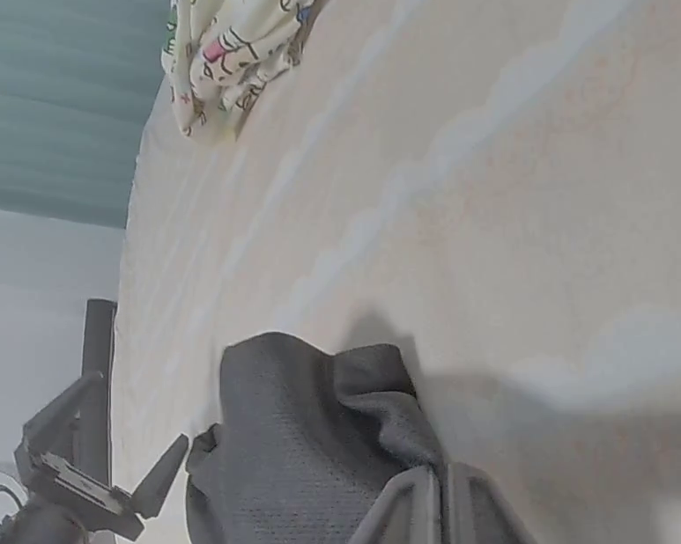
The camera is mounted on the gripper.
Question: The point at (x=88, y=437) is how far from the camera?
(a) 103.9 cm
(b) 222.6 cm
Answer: (b)

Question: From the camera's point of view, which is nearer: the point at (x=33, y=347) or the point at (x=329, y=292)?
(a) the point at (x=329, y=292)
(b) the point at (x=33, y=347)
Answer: (a)

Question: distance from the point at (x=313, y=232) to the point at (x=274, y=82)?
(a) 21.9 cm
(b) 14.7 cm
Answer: (b)

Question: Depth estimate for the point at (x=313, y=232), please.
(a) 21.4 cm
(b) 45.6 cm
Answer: (a)

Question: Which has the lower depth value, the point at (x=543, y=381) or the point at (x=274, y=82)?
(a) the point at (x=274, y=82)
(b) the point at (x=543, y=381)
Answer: (b)

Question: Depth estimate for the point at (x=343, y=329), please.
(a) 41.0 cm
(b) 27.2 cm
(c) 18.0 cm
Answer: (c)

